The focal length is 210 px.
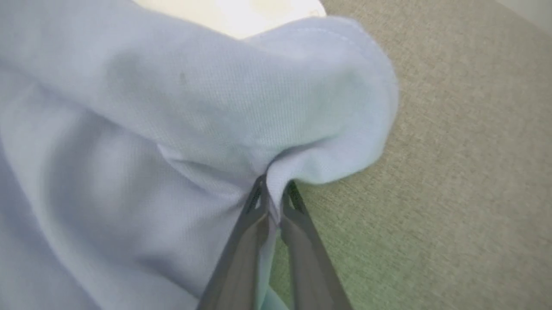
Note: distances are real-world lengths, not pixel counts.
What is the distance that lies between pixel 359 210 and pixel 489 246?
79mm

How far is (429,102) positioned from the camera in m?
0.132

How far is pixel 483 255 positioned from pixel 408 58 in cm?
12.7

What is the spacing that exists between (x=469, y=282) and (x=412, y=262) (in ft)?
0.116

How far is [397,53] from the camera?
141mm

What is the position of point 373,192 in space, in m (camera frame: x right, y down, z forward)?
(0.053, 0.020, 0.114)

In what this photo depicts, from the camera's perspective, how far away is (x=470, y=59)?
0.485 ft

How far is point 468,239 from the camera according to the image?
113mm

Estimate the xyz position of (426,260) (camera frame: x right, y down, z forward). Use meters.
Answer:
(0.080, 0.055, 0.109)

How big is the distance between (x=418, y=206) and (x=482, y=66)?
12.4cm

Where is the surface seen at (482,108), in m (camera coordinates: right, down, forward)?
(0.140, -0.031, 0.136)

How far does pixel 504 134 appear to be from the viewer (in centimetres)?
13.3

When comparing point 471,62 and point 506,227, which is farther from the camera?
point 471,62

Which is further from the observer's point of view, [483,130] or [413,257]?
[483,130]

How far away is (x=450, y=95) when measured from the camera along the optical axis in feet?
0.446

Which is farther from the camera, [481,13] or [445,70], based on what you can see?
[481,13]

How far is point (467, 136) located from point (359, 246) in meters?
0.100

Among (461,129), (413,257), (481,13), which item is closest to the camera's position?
(413,257)

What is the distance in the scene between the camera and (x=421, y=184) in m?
0.118

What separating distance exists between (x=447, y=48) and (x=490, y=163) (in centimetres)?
8.6

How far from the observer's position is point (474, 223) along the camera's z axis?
115mm

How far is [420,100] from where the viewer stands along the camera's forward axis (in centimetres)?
13.2

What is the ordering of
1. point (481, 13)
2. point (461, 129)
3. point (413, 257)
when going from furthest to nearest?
point (481, 13) → point (461, 129) → point (413, 257)
